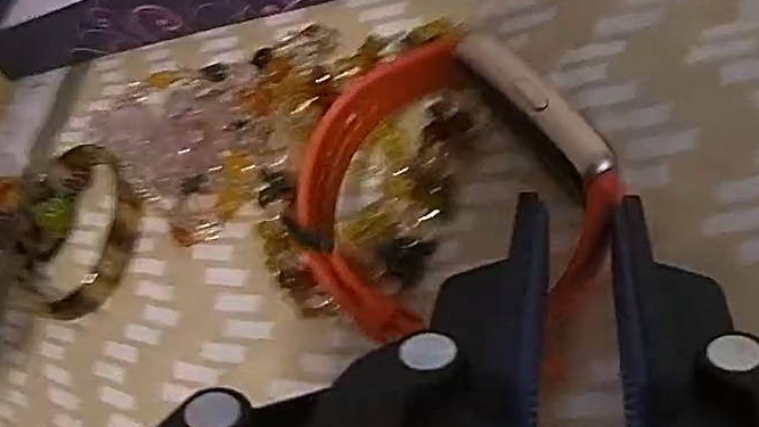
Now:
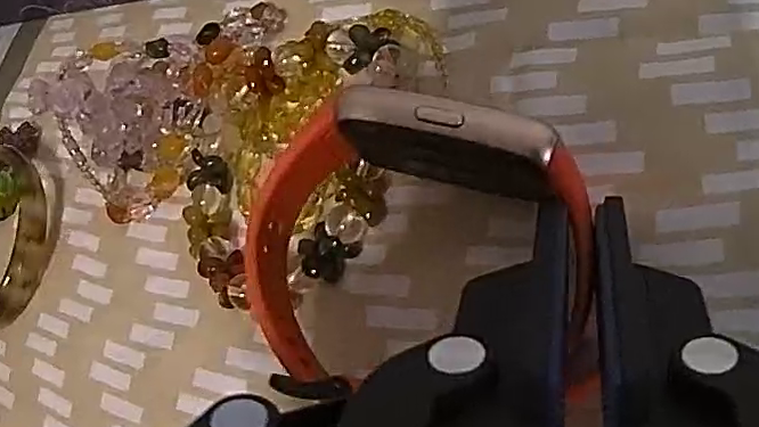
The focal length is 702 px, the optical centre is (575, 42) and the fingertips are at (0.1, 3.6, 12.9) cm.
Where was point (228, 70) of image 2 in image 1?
[287, 88]
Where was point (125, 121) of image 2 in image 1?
[186, 146]
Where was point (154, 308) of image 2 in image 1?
[225, 324]
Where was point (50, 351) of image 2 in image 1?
[118, 377]
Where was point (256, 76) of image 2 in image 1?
[316, 92]
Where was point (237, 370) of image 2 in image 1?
[314, 376]
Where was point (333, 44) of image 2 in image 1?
[387, 57]
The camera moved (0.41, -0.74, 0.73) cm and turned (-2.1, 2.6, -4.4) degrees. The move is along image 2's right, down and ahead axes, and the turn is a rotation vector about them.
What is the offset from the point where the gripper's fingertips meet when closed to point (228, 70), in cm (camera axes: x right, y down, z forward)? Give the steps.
In image 1: (287, 88)
Lens distortion: significant, but it mostly cancels in the depth
Corrected for the turn = (287, 88) rotated by (2.1, -2.6, 4.4) degrees = (248, 39)
Shift in y = 39 - 70 = -31 px
Pixels from centre = 39 - 42 = -3 px
Depth = (focal length * move down - pixels from centre * move ahead) / shift = (702 * (-0.74) - (-3) * 0.73) / (-31) = (-519.48 - (-2.19)) / (-31) = -517.29 / (-31) = 16.7 cm
Right of the camera ~ -9.1 cm
Down from the camera ~ 0.7 cm
From the fingertips = (right, down, depth) - fingertips = (-9.1, 0.7, 16.7) - (0.1, 3.6, 12.9) = (-9.2, -2.9, 3.8) cm
Between the fingers? no
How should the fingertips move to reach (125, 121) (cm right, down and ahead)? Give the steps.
In image 1: (186, 146)
Lens distortion: too large to triangulate
Depth ~ 16.4 cm
Right of the camera ~ -12.4 cm
Down from the camera ~ 2.2 cm
From the fingertips = (right, down, depth) - fingertips = (-12.4, 2.2, 16.4) - (0.1, 3.6, 12.9) = (-12.5, -1.4, 3.5) cm
Between the fingers? no
